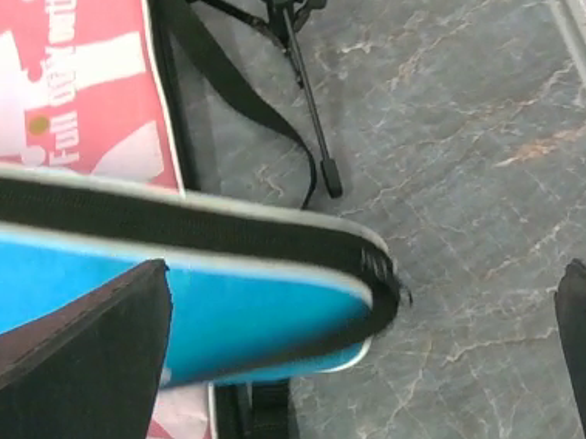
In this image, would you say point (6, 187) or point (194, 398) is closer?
point (6, 187)

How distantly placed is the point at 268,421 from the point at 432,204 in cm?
14.6

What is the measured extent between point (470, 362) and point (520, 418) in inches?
1.41

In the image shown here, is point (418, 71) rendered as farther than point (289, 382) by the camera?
Yes

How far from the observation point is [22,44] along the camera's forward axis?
0.402m

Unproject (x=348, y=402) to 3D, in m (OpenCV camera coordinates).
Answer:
(0.029, 0.092, 0.338)

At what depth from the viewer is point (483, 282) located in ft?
1.159

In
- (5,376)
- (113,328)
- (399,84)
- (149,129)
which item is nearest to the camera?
(5,376)

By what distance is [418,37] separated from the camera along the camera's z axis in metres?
0.418

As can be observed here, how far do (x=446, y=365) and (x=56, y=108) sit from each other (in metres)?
0.253

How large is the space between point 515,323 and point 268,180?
0.522 feet

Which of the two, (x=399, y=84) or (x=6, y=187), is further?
(x=399, y=84)

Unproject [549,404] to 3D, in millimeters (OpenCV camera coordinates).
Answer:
(129, 93, 325)

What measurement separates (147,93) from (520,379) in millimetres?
249

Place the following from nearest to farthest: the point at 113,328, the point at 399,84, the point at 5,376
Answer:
the point at 5,376 → the point at 113,328 → the point at 399,84

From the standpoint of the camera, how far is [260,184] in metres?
0.389

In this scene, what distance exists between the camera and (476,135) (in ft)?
1.272

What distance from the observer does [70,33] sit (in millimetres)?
396

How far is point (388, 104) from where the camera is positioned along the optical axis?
402 millimetres

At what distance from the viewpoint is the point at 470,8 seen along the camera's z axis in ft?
1.385

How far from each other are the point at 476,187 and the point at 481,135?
3.5 centimetres

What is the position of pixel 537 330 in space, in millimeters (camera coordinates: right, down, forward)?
(128, 58, 340)

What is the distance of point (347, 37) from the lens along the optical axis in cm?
42.3
